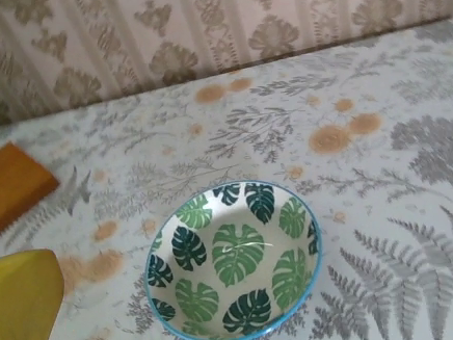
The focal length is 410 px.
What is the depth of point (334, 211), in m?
0.345
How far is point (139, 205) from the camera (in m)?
0.401
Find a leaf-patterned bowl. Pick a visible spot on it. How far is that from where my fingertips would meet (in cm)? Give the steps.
Where the fingertips would meet: pixel (263, 267), depth ≈ 9.3 cm
Leaf-patterned bowl: pixel (235, 264), depth ≈ 31.4 cm
Forward = object depth - fingertip depth = 31.4 - 9.3 = 22.1 cm
Right of the fingertips ≈ -1.9 cm
Down from the fingertips ≈ 8.2 cm
Distance = √(forward² + right² + down²) = √(22.1² + (-1.9)² + 8.2²) = 23.6 cm
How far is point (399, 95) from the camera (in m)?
0.441
